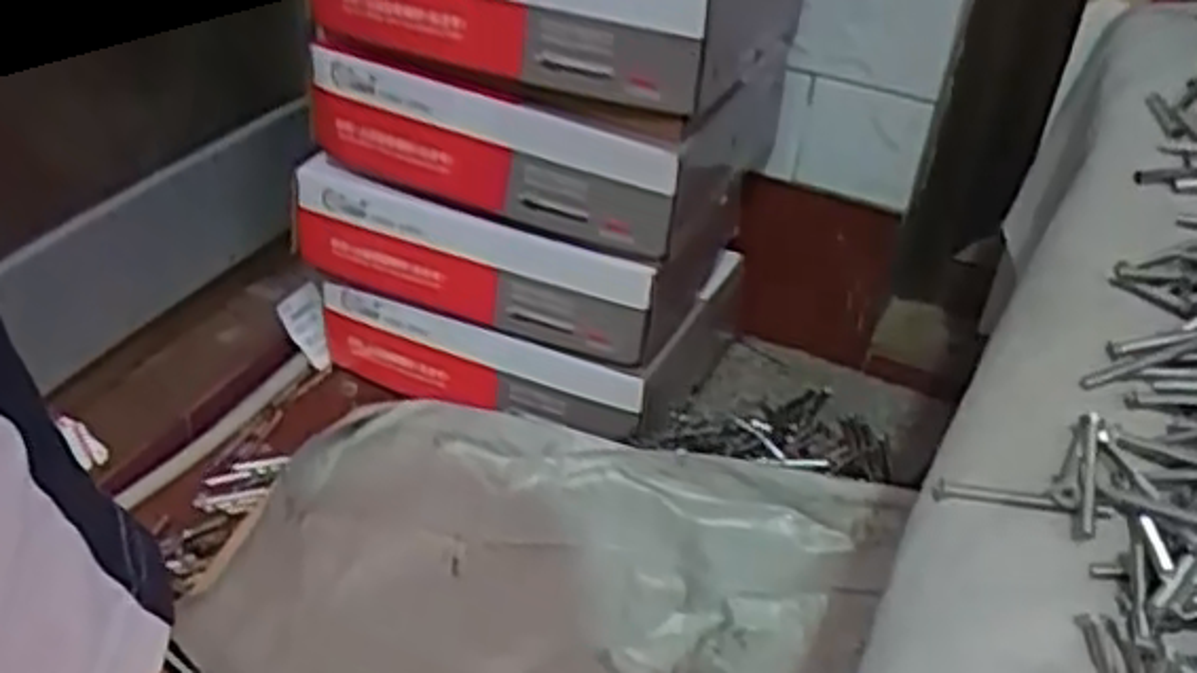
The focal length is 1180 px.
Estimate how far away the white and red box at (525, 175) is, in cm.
111.5
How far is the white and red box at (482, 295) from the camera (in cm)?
120.2
